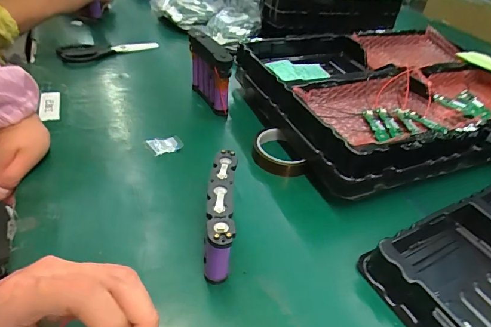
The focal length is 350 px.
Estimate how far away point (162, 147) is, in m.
0.481
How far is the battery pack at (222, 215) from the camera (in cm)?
35.1
